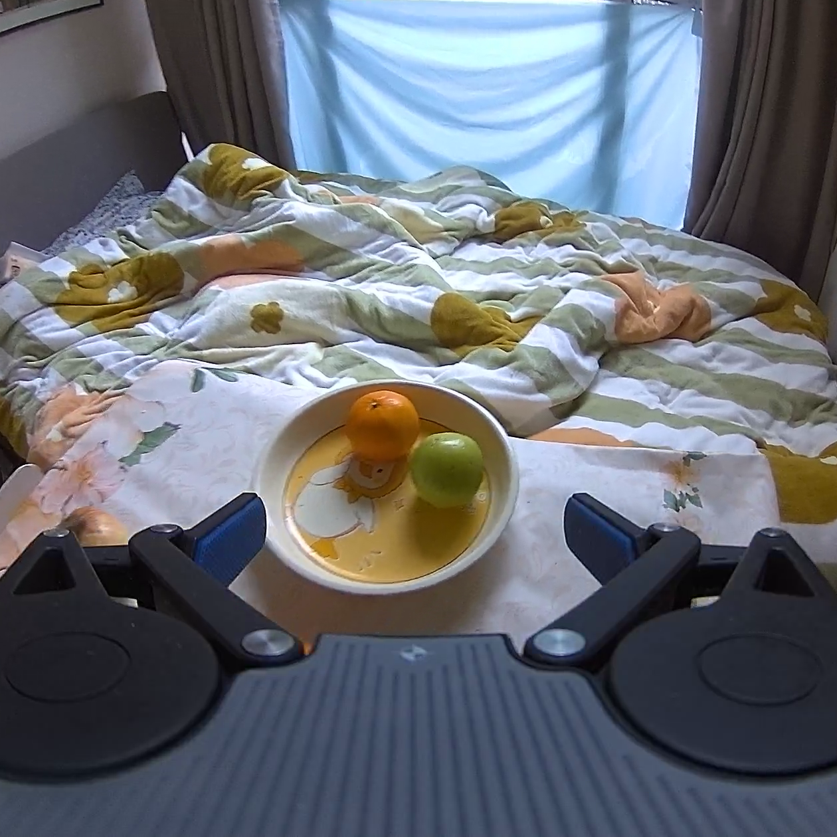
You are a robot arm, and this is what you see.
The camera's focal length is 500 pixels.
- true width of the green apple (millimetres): 50
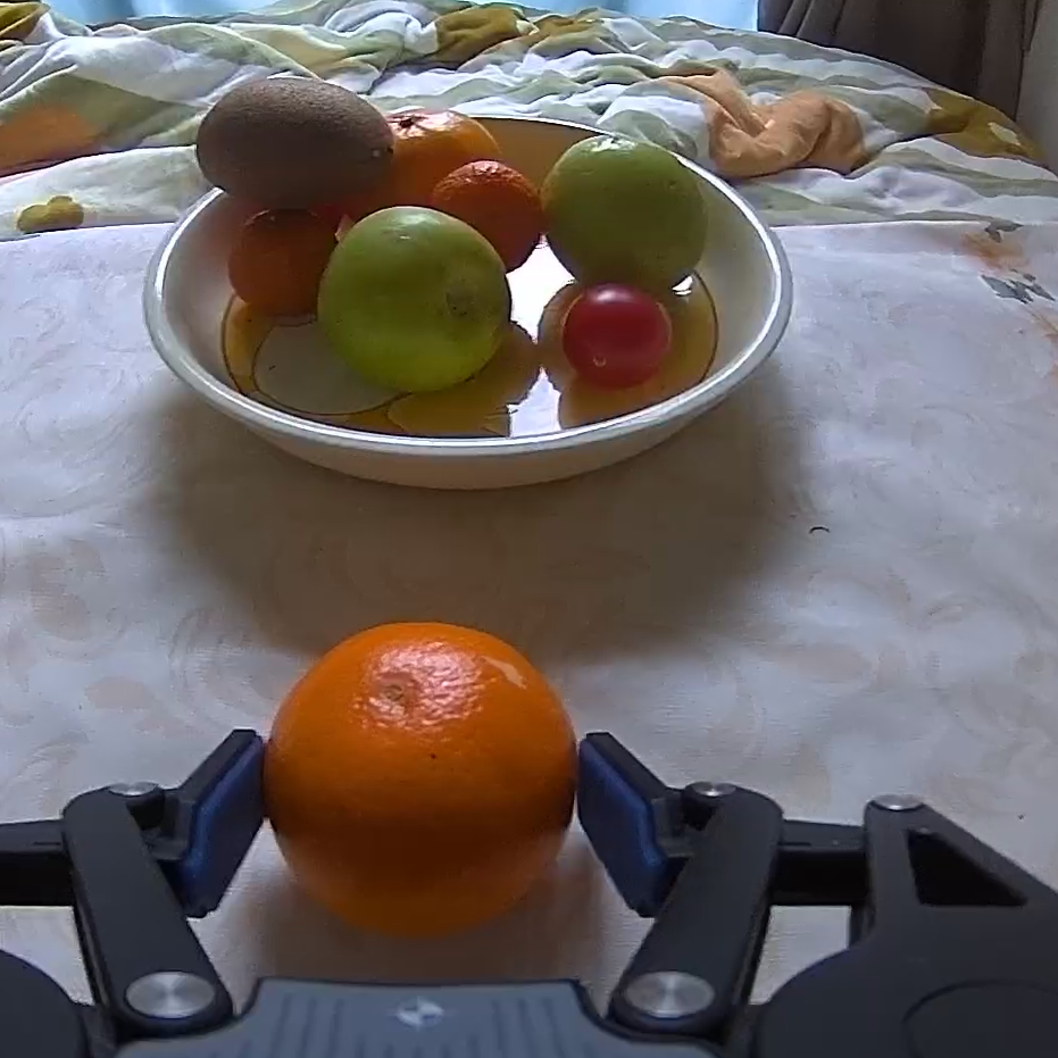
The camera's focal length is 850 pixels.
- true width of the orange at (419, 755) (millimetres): 46
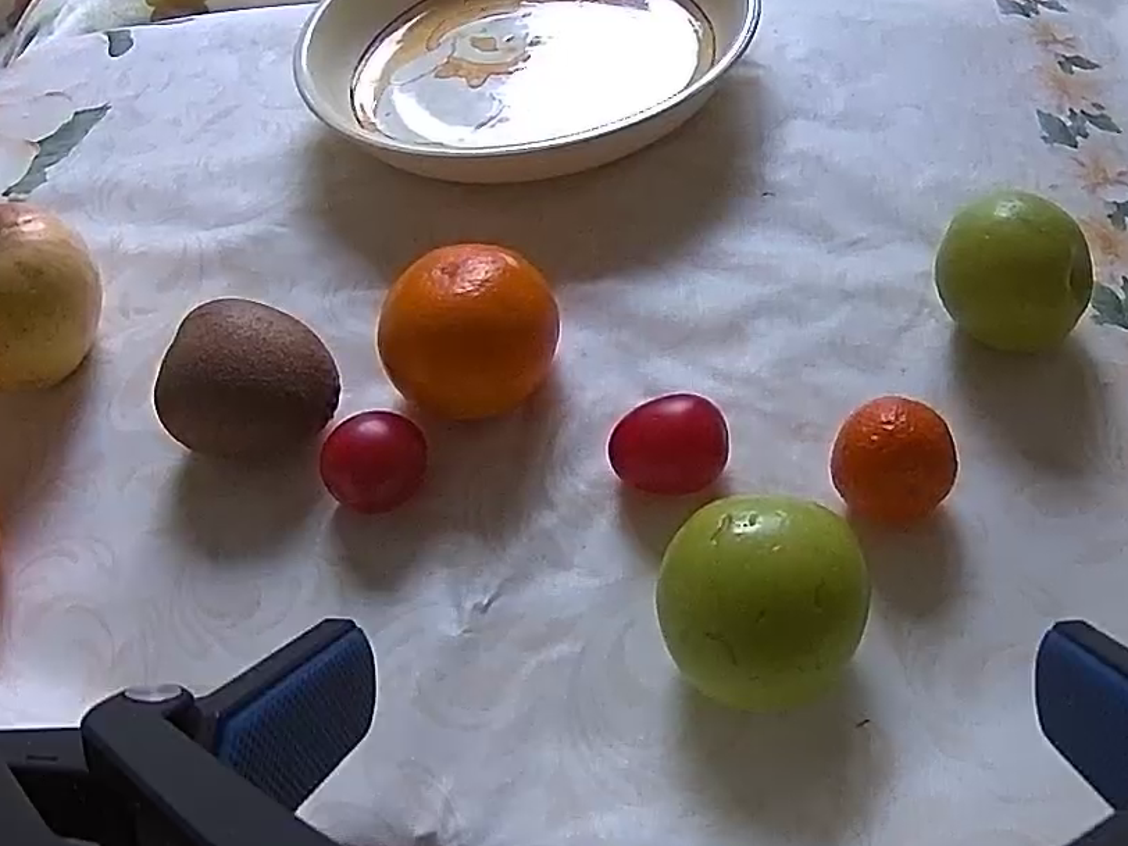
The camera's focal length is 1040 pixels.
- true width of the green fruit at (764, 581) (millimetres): 50
